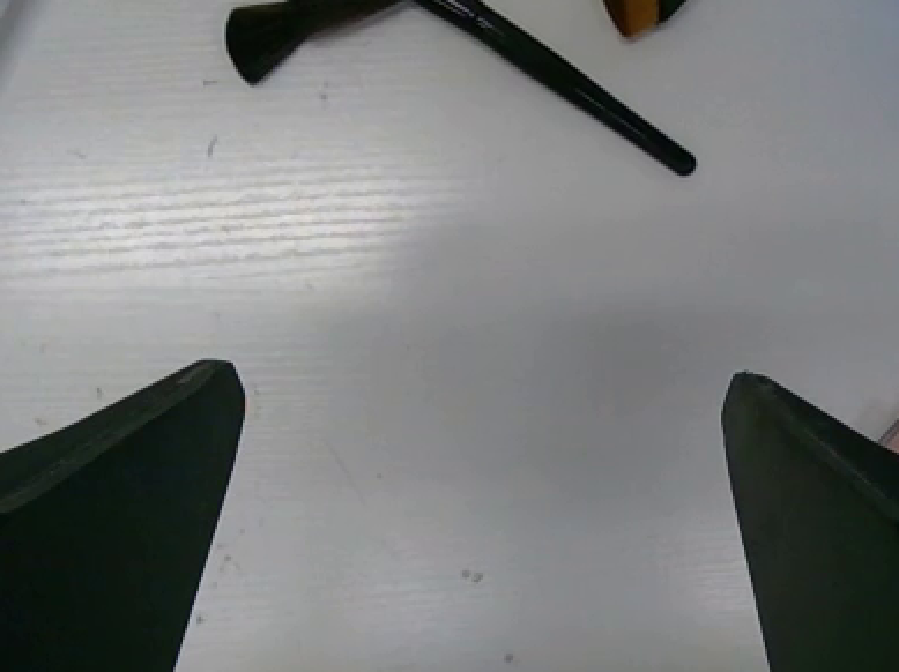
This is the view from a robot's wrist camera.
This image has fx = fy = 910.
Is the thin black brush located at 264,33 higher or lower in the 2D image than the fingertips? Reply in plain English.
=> In the 2D image, the thin black brush located at 264,33 appears higher than the fingertips.
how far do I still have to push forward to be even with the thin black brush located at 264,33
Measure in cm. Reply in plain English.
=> For the fingertips to be even with the thin black brush located at 264,33, the arm must advance 22.5cm.
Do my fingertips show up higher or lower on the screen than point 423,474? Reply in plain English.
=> The fingertips are higher in the camera image.
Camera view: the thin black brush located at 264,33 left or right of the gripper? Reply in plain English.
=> The thin black brush located at 264,33 is positioned to the gripper's left.
